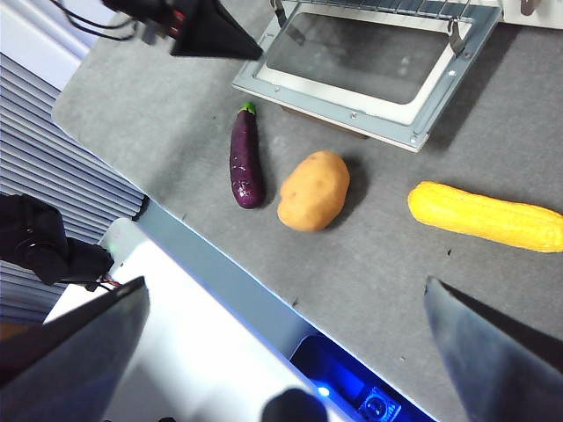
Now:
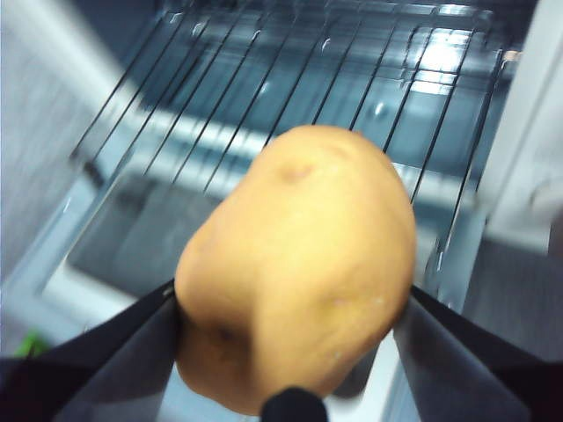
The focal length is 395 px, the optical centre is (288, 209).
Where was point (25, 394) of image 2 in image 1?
on the gripper
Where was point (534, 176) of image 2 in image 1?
out of view
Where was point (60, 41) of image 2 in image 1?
out of view
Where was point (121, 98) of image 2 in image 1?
out of view
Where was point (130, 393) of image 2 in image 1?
on the gripper
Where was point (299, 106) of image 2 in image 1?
out of view
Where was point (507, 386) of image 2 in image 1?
on the gripper
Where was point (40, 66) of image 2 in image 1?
out of view
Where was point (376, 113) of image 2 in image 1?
out of view
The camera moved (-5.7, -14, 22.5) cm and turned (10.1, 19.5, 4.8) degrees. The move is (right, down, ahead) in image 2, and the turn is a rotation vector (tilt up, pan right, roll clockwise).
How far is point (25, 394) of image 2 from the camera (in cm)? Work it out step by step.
Match in image 1: it moves with the camera, so can't triangulate
Depth by eye: about 6.0 cm
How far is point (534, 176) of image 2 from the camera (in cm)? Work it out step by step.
Match in image 1: out of view, so can't triangulate
Depth by eye: about 17.6 cm
